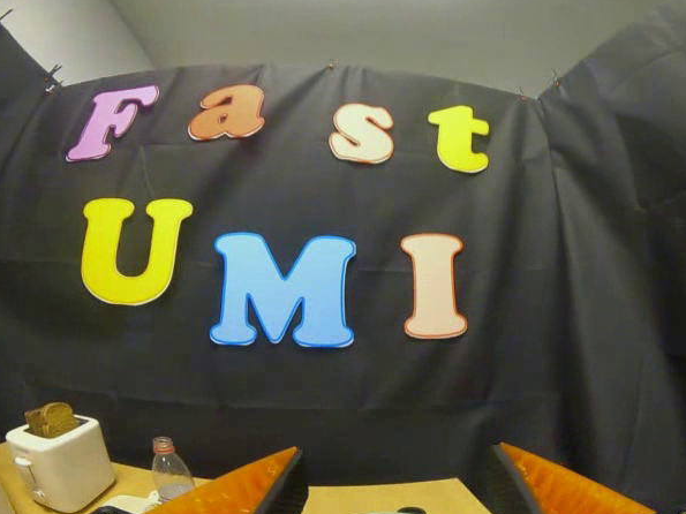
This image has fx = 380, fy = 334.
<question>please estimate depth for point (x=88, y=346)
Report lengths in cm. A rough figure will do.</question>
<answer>It's roughly 79 cm from the lens.</answer>
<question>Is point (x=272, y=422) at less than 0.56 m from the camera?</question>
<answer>no</answer>
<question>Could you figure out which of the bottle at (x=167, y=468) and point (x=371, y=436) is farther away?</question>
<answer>Point (x=371, y=436) is further.</answer>
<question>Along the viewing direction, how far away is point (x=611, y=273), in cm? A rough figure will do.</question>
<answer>Looks like 74 cm.</answer>
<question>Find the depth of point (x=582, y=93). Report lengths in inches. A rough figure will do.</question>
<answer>38 in.</answer>
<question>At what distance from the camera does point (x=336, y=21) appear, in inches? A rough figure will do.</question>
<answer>Looks like 71 in.</answer>
